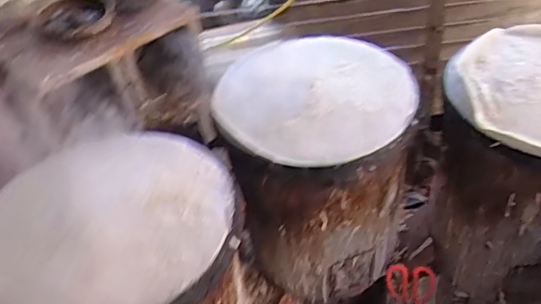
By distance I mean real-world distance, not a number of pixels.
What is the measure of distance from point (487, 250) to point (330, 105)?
1.499 feet

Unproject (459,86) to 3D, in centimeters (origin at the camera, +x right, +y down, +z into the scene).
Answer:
(34.5, -12.0, 90.3)

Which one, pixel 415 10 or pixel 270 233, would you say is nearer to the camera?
pixel 270 233

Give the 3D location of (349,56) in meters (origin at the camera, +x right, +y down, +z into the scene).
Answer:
(0.157, -0.187, 0.994)

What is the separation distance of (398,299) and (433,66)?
2.701 feet

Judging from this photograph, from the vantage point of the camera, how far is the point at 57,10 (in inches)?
39.39

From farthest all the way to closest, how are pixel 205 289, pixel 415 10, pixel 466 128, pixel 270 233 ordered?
1. pixel 415 10
2. pixel 270 233
3. pixel 466 128
4. pixel 205 289

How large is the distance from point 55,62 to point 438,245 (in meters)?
0.900

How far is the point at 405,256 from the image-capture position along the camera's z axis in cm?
120.0

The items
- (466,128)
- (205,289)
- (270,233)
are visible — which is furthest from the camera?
(270,233)

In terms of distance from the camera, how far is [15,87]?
1052mm

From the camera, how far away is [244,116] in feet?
2.933

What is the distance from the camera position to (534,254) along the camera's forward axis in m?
0.961

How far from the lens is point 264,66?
0.965 meters

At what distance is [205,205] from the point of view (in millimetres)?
754

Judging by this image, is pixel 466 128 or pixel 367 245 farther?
pixel 367 245

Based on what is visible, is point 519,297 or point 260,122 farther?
point 519,297

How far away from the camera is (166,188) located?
0.771 metres

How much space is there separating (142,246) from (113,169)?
149 millimetres

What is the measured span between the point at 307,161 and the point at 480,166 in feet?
1.045

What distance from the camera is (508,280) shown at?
40.61 inches

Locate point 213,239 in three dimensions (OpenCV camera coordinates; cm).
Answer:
(-7.8, 12.2, 71.0)

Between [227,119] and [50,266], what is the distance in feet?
1.218
